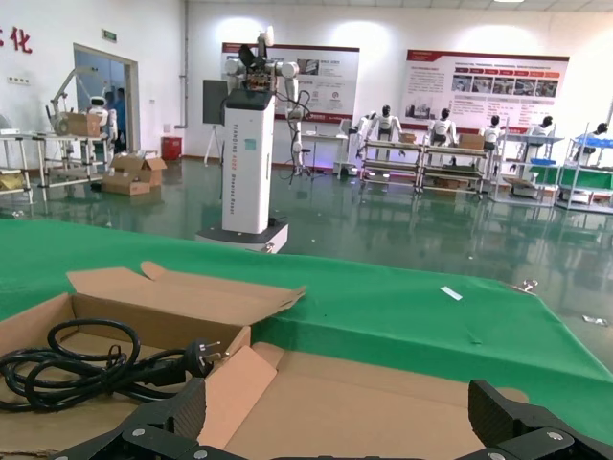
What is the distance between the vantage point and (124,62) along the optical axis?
5770 millimetres

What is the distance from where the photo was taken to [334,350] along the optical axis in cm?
49.2

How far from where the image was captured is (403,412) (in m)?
0.38

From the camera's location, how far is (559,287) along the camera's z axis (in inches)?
108.27

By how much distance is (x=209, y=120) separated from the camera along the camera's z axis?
21.688ft

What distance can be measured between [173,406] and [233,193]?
2.55 metres

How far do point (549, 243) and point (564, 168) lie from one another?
185.8 cm

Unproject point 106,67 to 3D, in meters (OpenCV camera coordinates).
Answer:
(-3.037, -2.480, 5.590)

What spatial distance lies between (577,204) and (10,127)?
739.5 cm

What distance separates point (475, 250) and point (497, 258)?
212 millimetres

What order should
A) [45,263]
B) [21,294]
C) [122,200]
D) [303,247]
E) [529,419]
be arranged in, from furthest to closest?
[122,200] → [303,247] → [45,263] → [21,294] → [529,419]

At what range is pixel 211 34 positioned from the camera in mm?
6418

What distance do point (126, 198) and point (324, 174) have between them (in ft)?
10.46

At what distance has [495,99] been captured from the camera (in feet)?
19.24

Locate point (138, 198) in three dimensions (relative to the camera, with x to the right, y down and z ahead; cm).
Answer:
(-204.7, -40.2, 449.7)

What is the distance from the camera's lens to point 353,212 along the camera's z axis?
14.572ft

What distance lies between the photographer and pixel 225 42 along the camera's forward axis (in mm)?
6376

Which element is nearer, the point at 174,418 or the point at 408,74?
the point at 174,418

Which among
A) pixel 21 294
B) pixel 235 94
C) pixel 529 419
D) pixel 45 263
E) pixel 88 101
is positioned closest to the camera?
pixel 529 419

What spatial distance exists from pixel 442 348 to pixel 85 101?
6247 millimetres

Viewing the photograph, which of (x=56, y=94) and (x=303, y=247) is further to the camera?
(x=56, y=94)

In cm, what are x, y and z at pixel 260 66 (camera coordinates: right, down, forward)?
(-32.6, -111.2, 251.0)

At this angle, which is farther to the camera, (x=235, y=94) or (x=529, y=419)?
(x=235, y=94)
